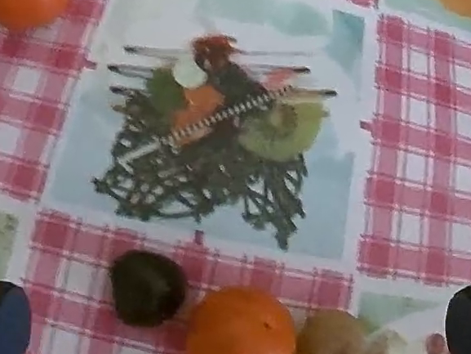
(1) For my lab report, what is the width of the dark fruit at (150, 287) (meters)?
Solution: 0.024m.
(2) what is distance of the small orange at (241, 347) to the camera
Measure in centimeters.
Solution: 14.0cm.
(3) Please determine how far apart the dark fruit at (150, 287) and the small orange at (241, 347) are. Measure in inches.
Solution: 1.4in.
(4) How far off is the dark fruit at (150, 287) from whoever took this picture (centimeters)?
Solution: 15.4cm.
